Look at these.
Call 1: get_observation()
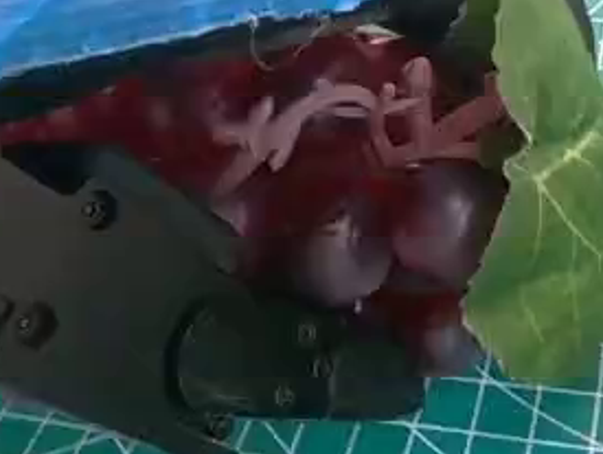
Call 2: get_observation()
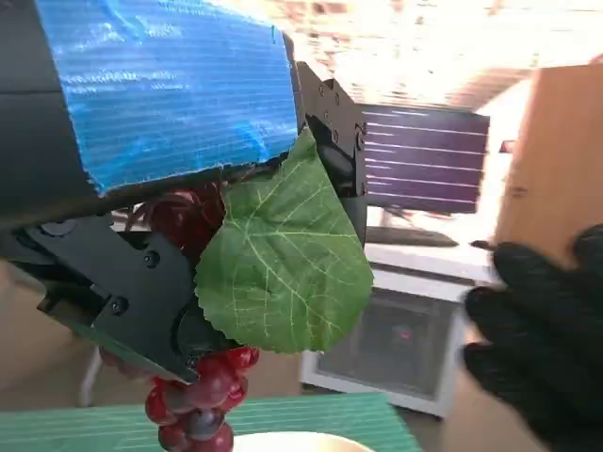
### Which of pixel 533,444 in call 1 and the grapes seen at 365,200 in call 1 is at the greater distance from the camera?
pixel 533,444 in call 1

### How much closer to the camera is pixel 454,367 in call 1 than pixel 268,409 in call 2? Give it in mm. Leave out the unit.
315

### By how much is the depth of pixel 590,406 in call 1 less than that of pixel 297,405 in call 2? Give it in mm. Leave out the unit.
323

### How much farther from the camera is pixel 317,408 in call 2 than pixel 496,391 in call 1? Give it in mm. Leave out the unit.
316

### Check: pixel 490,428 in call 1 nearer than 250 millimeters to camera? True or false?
true

